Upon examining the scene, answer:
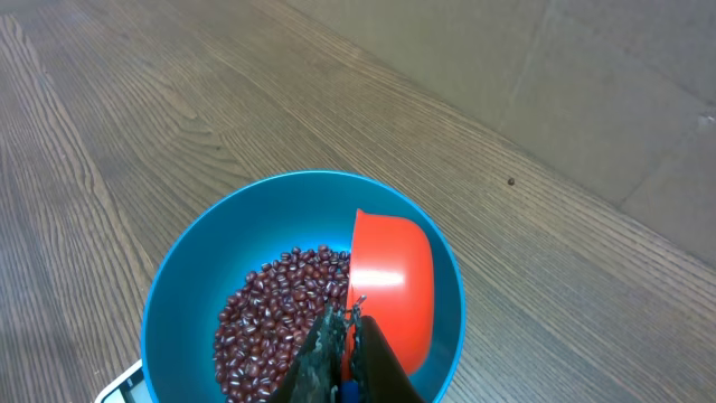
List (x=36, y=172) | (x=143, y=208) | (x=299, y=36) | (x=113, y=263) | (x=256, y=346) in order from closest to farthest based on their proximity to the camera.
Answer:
(x=256, y=346) → (x=113, y=263) → (x=143, y=208) → (x=36, y=172) → (x=299, y=36)

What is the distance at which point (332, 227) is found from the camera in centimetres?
27.1

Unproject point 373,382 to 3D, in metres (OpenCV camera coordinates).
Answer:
(0.003, 0.030, 0.060)

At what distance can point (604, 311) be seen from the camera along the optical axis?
289mm

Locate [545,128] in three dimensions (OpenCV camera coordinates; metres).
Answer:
(0.195, -0.073, 0.370)

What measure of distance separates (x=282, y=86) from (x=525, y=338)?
40.1 centimetres

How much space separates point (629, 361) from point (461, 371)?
0.125 m

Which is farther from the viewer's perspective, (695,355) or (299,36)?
(299,36)

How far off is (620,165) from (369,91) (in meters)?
0.289

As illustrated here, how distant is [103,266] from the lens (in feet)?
1.040

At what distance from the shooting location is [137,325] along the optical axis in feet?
0.934

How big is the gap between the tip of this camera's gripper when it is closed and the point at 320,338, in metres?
0.021

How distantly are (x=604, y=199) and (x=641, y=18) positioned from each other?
0.547 ft

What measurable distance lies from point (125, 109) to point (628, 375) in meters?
0.579

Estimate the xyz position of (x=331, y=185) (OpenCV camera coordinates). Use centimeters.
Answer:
(-1.6, -1.0, 24.7)

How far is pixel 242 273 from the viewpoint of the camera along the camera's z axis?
0.259 metres

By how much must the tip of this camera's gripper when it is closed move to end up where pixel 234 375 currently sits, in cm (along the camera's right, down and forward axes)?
(-7.0, 6.7, 11.4)

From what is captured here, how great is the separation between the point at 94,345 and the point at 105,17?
0.589 metres

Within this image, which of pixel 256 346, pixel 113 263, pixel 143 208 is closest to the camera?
pixel 256 346

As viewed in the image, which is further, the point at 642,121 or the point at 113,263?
the point at 113,263

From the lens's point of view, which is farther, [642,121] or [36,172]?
[36,172]

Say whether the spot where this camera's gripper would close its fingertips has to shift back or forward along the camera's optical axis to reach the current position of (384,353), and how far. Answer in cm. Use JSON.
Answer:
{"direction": "back", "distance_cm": 2.5}

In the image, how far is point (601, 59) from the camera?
299 mm

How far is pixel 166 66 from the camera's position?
518mm

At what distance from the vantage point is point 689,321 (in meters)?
0.284

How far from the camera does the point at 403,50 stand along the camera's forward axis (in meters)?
0.476

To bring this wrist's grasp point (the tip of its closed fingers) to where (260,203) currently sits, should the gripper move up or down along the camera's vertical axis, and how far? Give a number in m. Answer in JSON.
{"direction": "up", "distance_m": 0.033}
